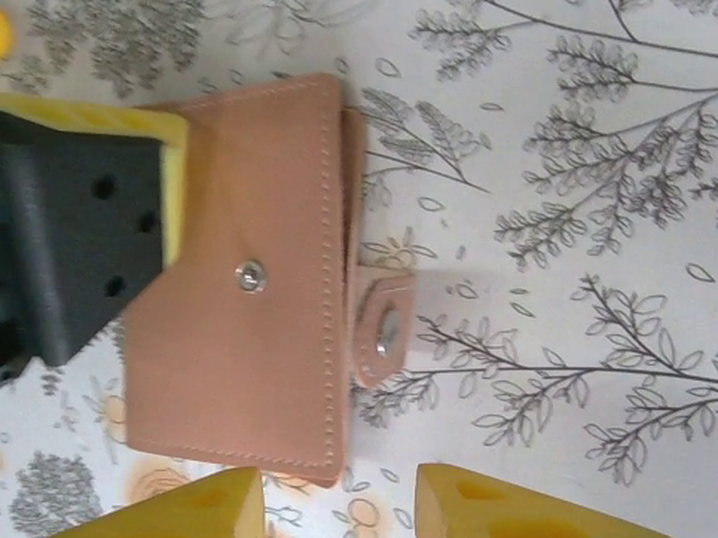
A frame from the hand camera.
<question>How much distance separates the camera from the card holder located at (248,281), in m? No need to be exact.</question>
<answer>The card holder located at (248,281) sits about 0.15 metres away.</answer>
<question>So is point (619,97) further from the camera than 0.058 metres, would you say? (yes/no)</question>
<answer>Yes</answer>
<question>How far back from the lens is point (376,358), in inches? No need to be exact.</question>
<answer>That's 6 inches.</answer>
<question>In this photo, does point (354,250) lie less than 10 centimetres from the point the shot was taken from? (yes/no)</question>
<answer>No</answer>
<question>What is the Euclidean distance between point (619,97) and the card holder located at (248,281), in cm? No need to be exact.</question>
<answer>Looks like 10 centimetres.</answer>
